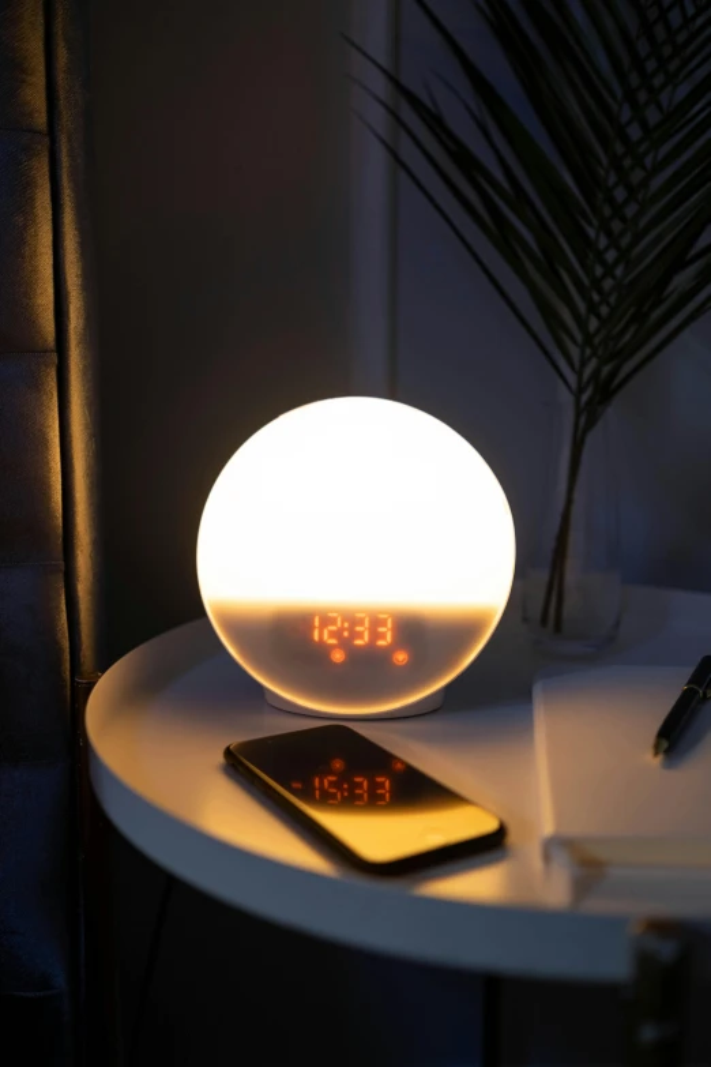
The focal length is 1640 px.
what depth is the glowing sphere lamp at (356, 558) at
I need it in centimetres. approximately 86.7cm
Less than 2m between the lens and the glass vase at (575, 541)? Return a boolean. true
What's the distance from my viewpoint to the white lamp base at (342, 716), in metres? approximately 0.900m
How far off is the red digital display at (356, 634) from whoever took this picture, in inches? approximately 34.6in
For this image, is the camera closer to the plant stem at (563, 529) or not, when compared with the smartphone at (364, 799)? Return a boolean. false
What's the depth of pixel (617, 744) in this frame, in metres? approximately 0.817m
